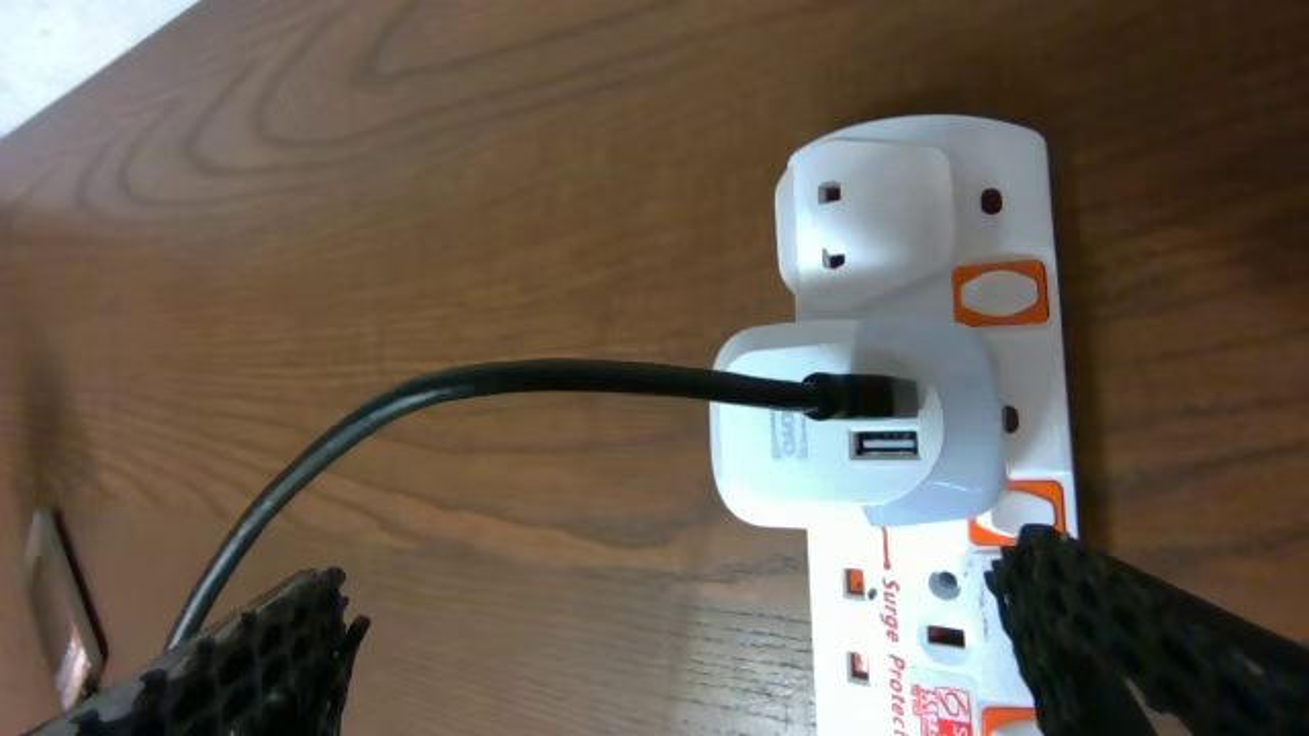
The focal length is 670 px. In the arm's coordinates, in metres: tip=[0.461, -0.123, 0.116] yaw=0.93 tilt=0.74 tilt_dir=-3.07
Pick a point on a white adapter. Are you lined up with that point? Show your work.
White adapter: pixel (915, 225)
Spot straight below the gripper: (839, 530)
Offset right in the image ≈ 0.024 m
Offset up in the image ≈ 0.079 m
Image right, in the arm's axes = (cos(yaw), sin(yaw)) = (cos(0.93), sin(0.93)) = (0.598, 0.802)
Image up, in the arm's axes = (-sin(yaw), cos(yaw)) = (-0.802, 0.598)
Move = offset right × image right + offset up × image up = 0.024 × (0.598, 0.802) + 0.079 × (-0.802, 0.598) = (-0.049, 0.066) m
Goal = tip + move = (0.461, -0.123) + (-0.049, 0.066) = (0.412, -0.057) m
Length of the move = √((-0.049)² + 0.066²) = 0.082 m
Lined up (within 0.02 m)? 0.082 ≥ 0.02, so no
